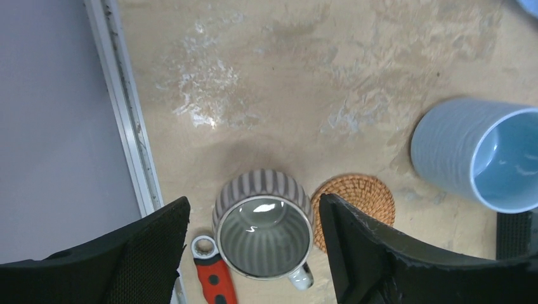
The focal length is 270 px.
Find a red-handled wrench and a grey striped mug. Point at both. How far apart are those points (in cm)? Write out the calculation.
Red-handled wrench: at (212, 268), depth ~ 31.1 cm
Grey striped mug: at (262, 211), depth ~ 31.1 cm
Gap across the image ~ 8.7 cm
Depth gap = 31.1 - 31.1 = 0.0 cm
Total distance = sqrt(gap across the image**2 + depth gap**2) = sqrt(8.7**2 + 0.0**2) = 8.7 cm
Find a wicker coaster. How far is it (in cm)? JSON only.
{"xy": [361, 189], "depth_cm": 31.4}
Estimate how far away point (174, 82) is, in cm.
27.9
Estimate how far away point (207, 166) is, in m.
0.301
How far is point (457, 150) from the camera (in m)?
0.242
